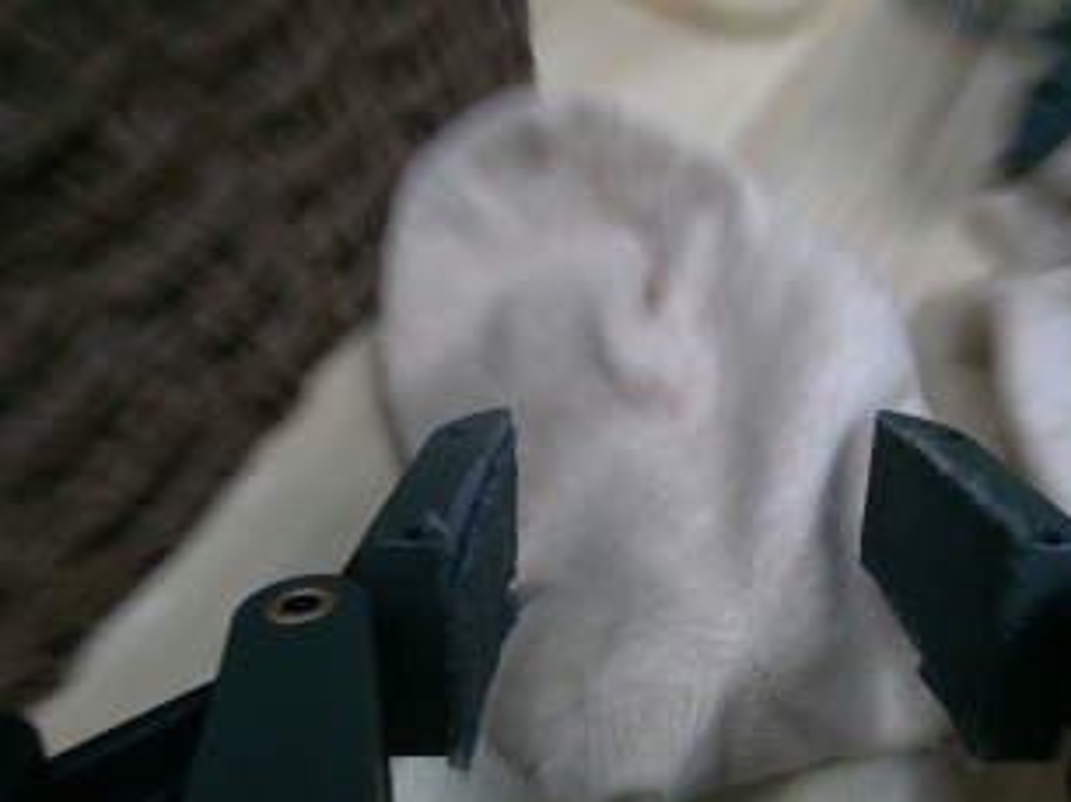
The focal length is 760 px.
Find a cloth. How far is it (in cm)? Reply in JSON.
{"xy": [617, 302], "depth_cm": 12.8}
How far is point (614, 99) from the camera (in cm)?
16.4
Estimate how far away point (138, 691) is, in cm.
11.0
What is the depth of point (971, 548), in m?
0.073
